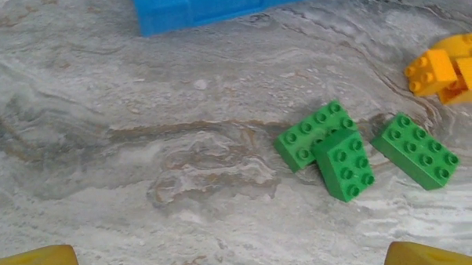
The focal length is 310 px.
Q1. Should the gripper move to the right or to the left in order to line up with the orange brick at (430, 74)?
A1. right

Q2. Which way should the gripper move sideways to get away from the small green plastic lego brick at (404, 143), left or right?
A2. left

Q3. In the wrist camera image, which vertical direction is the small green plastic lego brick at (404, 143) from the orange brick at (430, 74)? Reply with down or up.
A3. down

